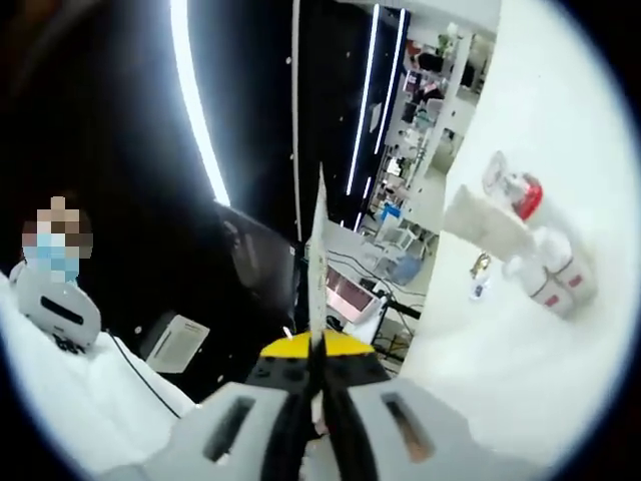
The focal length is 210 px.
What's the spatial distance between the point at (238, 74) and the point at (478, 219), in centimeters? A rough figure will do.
252
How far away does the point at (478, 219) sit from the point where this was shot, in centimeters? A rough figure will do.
15
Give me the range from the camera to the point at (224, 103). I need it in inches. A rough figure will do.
68
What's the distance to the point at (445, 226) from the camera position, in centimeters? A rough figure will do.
19
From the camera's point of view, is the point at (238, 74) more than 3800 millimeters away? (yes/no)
no
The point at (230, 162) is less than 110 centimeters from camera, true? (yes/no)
no
